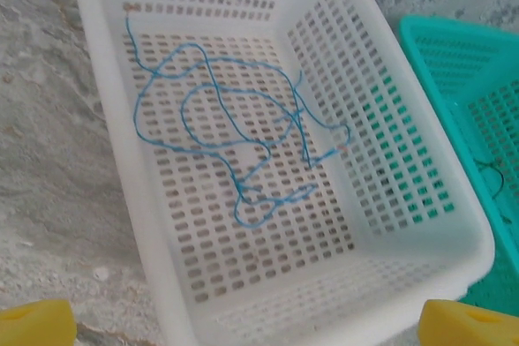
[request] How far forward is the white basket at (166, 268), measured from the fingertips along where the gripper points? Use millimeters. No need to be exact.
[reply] 61 millimeters
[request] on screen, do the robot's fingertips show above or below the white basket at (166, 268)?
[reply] below
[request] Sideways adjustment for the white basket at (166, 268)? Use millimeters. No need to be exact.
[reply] 37 millimeters left
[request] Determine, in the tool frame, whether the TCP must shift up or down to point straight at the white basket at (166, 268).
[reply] down
